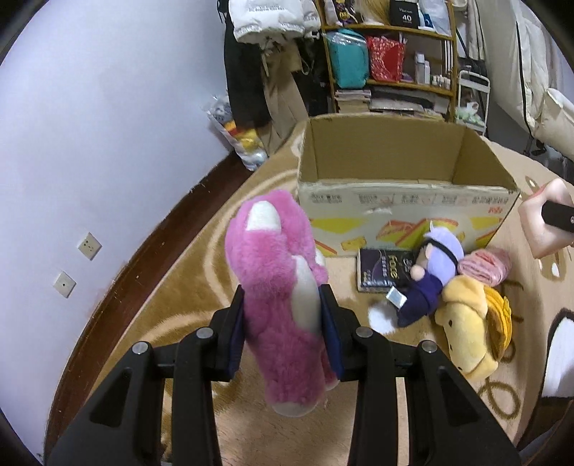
**Need depth of point (156,113) from the camera. Report lengths in millimeters. Return JSON.**
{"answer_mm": 781}

**If I'm looking through this camera, how far away is point (303,394), in millimeters? Return JSON.**
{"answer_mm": 74}

**Estimate the distance between the camera and point (217,177). Report lengths in millimeters. Return JSON.**
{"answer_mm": 1231}

